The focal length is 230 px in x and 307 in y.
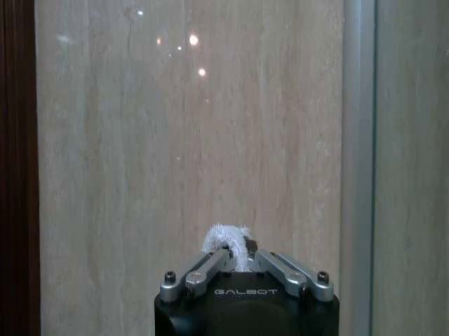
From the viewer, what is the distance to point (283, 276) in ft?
0.47

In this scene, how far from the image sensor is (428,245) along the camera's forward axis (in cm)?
34.6

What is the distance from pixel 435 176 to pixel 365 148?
0.375 feet

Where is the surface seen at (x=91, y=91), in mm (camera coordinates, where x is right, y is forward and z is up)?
(-224, 375, 102)

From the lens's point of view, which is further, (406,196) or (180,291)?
(406,196)

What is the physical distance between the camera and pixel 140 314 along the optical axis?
381 mm

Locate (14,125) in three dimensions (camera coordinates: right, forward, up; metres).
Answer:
(-0.335, 0.358, 0.057)

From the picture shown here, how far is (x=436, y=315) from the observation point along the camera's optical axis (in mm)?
352

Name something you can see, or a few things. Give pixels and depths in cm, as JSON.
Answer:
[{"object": "towel", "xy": [228, 240], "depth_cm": 18.5}]

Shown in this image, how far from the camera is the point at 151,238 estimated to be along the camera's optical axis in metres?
0.38

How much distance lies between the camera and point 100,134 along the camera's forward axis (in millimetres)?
377

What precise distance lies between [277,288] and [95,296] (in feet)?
1.19

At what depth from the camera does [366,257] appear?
33.6 centimetres

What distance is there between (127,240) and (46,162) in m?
0.17

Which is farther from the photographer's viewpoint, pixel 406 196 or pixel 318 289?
pixel 406 196

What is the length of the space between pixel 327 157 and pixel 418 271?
0.623ft

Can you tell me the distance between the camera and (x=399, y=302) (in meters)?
0.36
